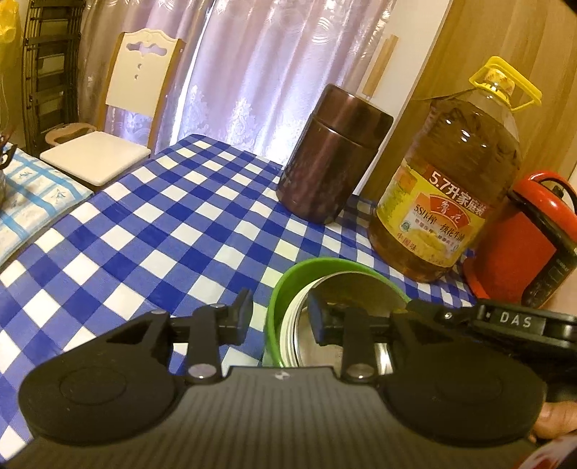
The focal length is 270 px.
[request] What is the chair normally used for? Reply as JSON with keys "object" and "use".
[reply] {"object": "chair", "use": "sitting on"}
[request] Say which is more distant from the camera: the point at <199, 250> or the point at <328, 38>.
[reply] point at <328, 38>
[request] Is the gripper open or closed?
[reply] Open, with its fingers apart
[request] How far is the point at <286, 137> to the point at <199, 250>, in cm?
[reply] 115.3
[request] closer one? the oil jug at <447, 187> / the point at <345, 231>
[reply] oil jug at <447, 187>
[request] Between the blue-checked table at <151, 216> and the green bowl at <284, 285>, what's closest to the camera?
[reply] green bowl
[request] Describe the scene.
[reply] A black gripper is reaching toward nested bowls on a table with a blue and white checked cloth. Behind them are a dark brown cylindrical container, a jug with a yellow cap and a red and black appliance. A chair with a pale seat stands on the far side, near a light, shiny curtain.
